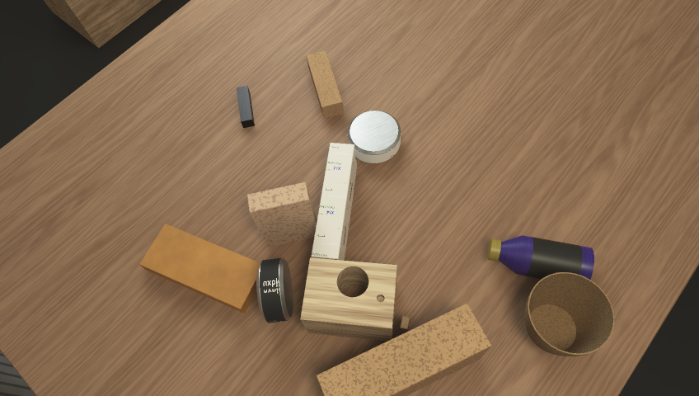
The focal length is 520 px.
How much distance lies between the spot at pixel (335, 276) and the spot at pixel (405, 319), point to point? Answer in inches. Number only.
4.2
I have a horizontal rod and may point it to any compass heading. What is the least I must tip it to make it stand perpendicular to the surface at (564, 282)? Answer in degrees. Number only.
9
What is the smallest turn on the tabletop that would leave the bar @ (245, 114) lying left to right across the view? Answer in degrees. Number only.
79
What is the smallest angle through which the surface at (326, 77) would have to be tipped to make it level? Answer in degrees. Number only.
0
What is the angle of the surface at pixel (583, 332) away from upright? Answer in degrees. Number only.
17
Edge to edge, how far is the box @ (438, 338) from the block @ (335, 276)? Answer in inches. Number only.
0.5
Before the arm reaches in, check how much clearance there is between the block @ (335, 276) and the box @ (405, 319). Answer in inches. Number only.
0.4
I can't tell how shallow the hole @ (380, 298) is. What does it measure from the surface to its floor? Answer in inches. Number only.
0.4
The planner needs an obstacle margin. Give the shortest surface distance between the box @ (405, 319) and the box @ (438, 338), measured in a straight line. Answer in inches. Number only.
0.3
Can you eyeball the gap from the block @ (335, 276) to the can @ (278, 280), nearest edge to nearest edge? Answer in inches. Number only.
0.9
